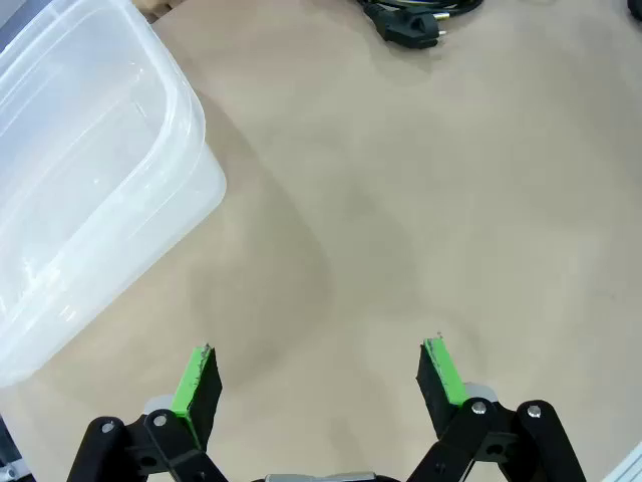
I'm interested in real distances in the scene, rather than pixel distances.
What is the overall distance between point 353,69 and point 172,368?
268mm

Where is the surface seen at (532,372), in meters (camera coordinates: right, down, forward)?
(0.152, 0.090, 0.220)

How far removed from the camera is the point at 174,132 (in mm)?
143

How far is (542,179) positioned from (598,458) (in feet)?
0.788

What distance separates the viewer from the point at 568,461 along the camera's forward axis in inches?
2.54

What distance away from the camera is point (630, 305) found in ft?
0.703

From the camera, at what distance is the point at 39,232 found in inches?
10.41

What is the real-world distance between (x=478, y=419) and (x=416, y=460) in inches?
6.72

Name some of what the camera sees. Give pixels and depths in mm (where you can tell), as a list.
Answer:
- bare table (420,201): 243 mm
- clear box (90,170)

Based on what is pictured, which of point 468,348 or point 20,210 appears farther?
point 20,210

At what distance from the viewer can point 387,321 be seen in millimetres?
236

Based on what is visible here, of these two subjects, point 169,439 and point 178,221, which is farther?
point 178,221

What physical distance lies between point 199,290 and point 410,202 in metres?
0.163

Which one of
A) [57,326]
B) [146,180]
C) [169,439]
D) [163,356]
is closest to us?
[169,439]

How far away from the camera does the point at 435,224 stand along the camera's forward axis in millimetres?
240

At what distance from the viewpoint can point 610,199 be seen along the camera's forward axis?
0.226 meters

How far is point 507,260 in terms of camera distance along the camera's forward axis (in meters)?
0.232

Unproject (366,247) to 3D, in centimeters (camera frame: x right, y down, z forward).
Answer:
(3.1, 0.0, 24.4)
